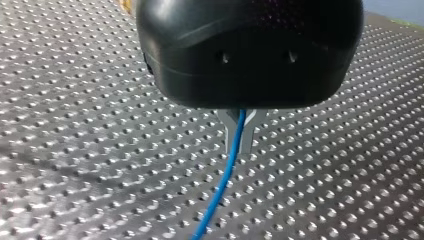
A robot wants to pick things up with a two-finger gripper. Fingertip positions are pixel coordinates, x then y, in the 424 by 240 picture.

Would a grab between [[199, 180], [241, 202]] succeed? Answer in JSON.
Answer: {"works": true}

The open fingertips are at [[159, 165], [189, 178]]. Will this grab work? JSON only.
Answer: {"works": false, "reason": "misses"}

